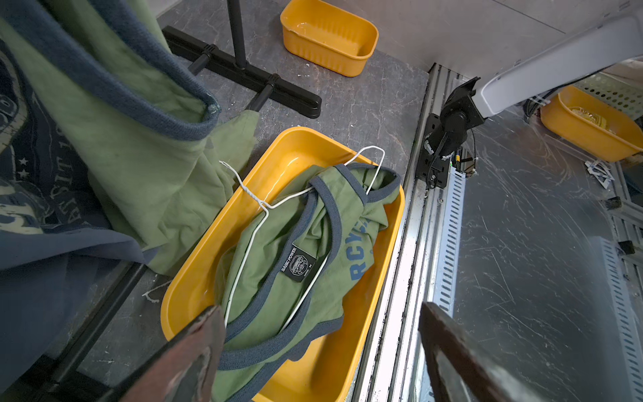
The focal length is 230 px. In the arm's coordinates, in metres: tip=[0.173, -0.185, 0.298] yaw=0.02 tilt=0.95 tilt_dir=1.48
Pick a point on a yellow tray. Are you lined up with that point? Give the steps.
Yellow tray: pixel (313, 379)
Spot straight below the gripper: (295, 317)
Offset right in the picture ≈ 0.032 m
Offset up in the picture ≈ -0.072 m
Picture right, in the arm's axes = (cos(yaw), sin(yaw)) = (cos(0.02), sin(0.02)) = (1.000, 0.020)
Picture up, in the arm's axes = (-sin(yaw), cos(yaw)) = (-0.020, 1.000)
Move = offset right * picture right + offset up * picture up = 0.032 * (1.000, 0.020) + (-0.072) * (-0.020, 1.000) = (0.033, -0.071) m
Goal = tip + move = (0.173, -0.185) + (0.033, -0.071) = (0.206, -0.256) m
Length of the move = sqrt(0.033^2 + (-0.071)^2) = 0.078 m
Lined up (within 0.02 m)? 0.078 >= 0.02, so no
